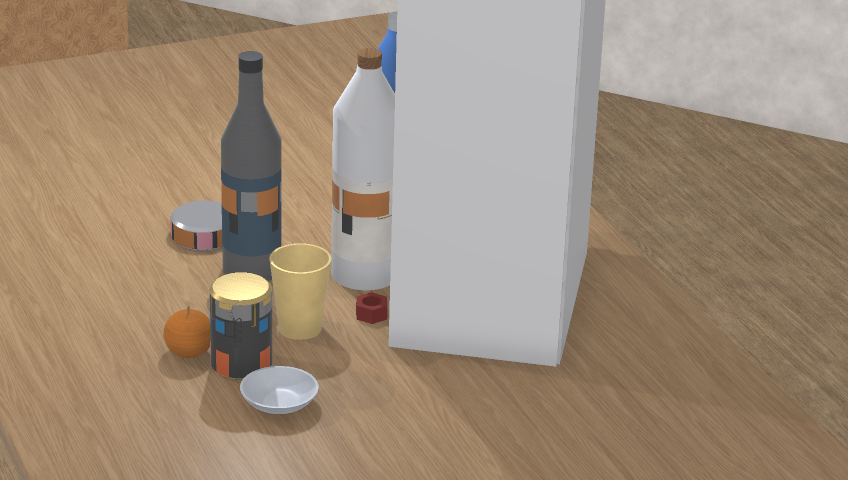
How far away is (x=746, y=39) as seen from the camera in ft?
16.847

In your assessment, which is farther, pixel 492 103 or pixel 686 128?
pixel 686 128

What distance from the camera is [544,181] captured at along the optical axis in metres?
2.623

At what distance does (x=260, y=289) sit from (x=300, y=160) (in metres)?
0.569

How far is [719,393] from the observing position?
8.847 feet

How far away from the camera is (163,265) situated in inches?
115.25

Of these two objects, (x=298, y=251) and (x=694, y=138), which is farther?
(x=694, y=138)

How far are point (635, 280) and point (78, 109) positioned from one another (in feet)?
2.988

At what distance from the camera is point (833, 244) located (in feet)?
15.470

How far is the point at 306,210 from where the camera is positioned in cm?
307.2

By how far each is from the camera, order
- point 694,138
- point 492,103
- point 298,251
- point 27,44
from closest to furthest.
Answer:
point 492,103 < point 298,251 < point 27,44 < point 694,138

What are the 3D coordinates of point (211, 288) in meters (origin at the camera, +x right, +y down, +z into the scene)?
(-0.250, 0.057, 2.663)

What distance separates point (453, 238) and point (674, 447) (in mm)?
359

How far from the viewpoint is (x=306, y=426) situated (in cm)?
260.8

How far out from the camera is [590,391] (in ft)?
8.831

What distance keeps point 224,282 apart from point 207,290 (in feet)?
0.675

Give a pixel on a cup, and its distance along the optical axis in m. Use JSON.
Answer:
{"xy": [300, 288], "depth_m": 2.730}

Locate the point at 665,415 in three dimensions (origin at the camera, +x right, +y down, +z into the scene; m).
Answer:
(0.283, 0.206, 2.651)
